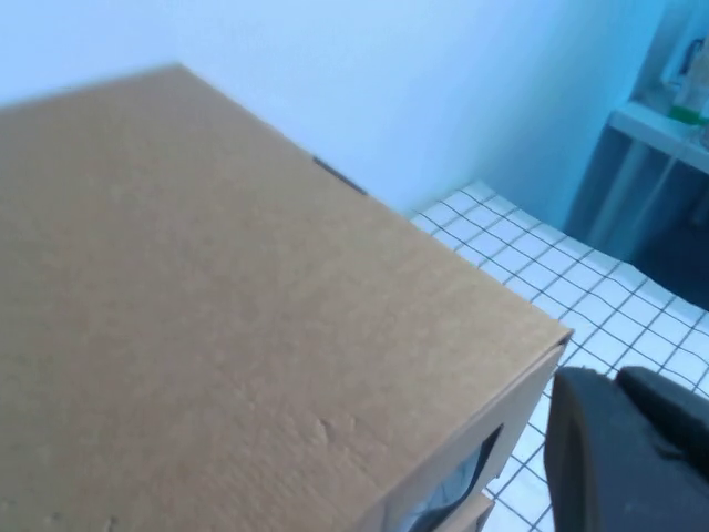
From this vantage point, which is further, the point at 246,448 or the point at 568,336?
the point at 568,336

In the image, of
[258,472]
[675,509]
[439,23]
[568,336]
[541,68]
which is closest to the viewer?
[675,509]

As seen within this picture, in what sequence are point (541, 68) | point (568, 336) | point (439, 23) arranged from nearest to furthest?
point (568, 336) < point (439, 23) < point (541, 68)

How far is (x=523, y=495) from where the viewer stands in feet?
1.906

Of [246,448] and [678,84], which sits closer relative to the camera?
[246,448]

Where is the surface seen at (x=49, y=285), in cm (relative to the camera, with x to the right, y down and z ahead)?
(-13.7, 0.5, 31.2)

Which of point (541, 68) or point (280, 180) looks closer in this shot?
point (280, 180)

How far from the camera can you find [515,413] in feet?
1.146

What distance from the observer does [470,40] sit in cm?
72.4

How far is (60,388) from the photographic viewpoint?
27.6cm

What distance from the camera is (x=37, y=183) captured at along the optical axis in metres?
0.357

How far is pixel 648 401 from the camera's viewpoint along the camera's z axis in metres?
0.099

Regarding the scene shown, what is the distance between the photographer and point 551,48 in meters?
0.873

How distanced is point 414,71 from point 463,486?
0.452 m

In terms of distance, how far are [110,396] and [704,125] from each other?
1.299 metres

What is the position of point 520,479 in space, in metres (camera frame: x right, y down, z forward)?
(0.151, 0.180, 0.592)

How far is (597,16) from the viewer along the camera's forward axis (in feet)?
3.041

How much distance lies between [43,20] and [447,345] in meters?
0.296

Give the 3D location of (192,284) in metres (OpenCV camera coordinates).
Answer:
(-0.076, 0.005, 0.329)

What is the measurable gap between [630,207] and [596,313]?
77.4cm

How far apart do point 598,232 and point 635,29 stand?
0.490 m

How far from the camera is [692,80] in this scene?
1249mm

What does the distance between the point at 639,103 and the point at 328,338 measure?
3.858ft
